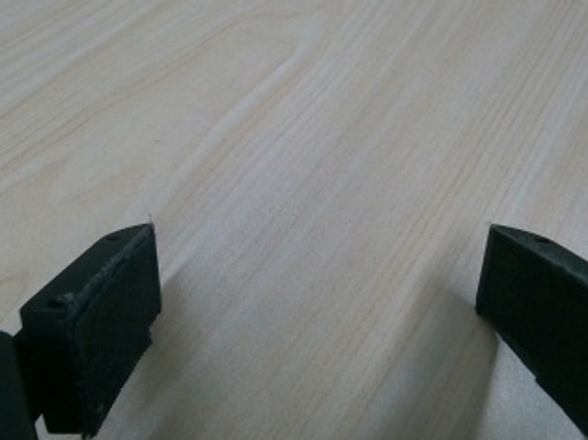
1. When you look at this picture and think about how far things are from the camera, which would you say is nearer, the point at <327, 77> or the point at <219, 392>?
point at <219, 392>
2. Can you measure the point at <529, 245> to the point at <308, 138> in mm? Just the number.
70
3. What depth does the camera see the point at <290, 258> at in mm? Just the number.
107
